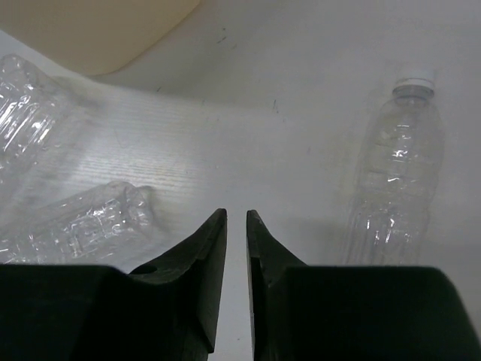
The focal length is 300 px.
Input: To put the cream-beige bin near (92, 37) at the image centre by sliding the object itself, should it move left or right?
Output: right
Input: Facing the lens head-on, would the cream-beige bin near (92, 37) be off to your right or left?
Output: right
